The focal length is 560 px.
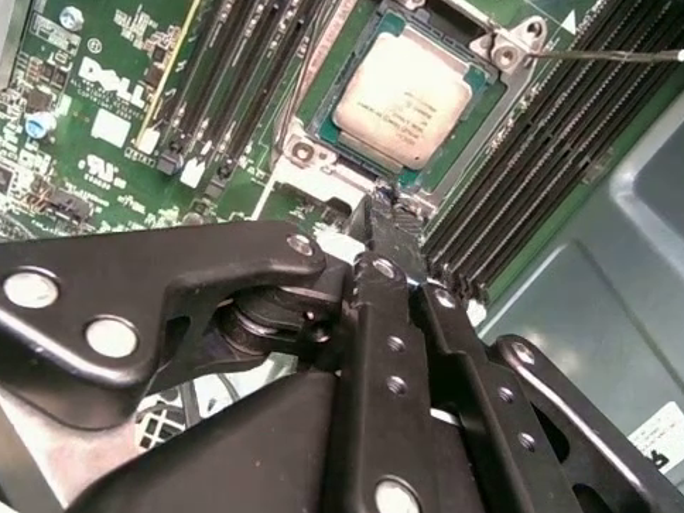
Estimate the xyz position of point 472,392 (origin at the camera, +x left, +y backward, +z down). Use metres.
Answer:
(-0.022, -0.095, 0.023)

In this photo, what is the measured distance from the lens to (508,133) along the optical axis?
0.734 feet

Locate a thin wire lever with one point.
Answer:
(612, 57)

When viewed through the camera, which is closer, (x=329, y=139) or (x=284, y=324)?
(x=284, y=324)

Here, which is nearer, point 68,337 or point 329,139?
point 68,337

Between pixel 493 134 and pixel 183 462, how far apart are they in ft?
0.637

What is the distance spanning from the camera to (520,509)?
0.072m

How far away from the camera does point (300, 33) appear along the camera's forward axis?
0.671 feet

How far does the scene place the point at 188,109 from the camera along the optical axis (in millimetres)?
216

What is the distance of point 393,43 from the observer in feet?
0.661

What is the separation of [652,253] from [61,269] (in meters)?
0.187

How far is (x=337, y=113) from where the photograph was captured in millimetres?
213

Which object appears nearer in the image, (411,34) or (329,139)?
(411,34)

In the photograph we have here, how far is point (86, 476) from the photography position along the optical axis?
0.204 feet

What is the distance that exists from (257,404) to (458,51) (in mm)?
169

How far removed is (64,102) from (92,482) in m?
0.199

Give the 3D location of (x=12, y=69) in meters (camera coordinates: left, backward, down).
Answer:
(0.126, -0.212, -0.071)

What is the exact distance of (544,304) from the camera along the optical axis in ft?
0.767

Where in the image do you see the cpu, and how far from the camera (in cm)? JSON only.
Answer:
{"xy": [400, 99], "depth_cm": 21.0}
